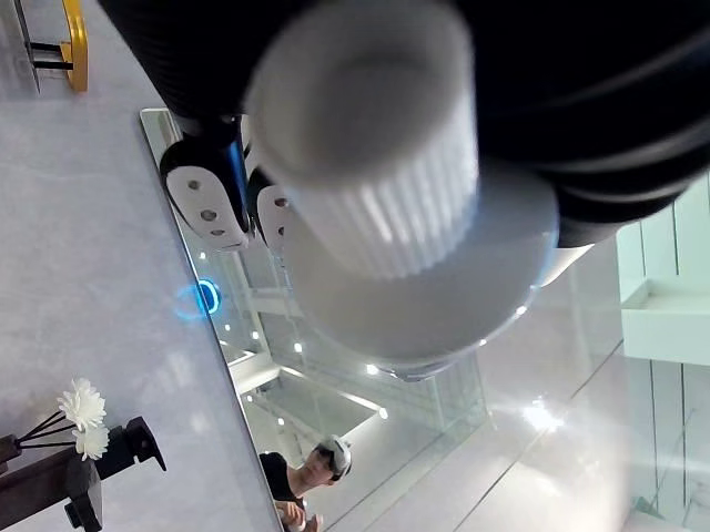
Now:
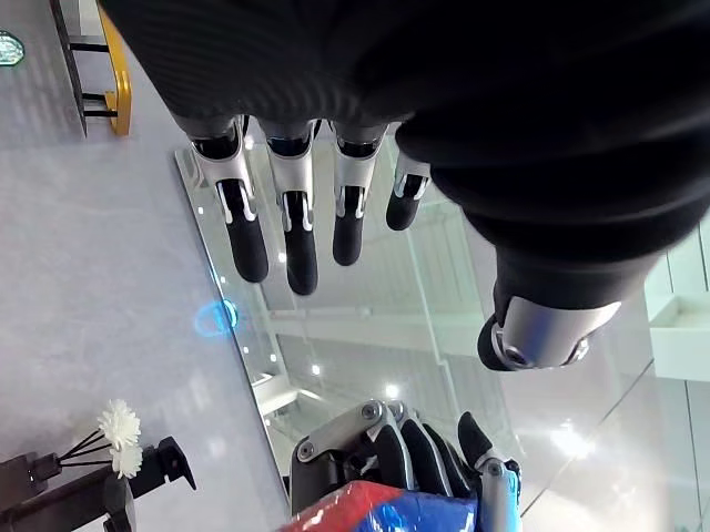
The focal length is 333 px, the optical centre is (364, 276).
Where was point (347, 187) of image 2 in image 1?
moved
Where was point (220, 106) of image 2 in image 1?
on the gripper
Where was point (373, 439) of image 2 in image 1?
moved
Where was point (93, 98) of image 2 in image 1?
[45, 48]
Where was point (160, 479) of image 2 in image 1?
[129, 460]
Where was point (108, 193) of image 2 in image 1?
[65, 156]
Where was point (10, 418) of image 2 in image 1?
out of view
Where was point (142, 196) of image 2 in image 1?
[104, 161]
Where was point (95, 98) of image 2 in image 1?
[48, 48]
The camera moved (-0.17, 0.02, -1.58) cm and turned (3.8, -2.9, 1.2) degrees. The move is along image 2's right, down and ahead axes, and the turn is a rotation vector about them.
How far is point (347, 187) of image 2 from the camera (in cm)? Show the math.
Match in image 1: it moved, so can't triangulate
Depth: about 15.8 cm
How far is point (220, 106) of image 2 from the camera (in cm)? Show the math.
Match in image 1: it moves with the camera, so can't triangulate
Depth: about 7.1 cm
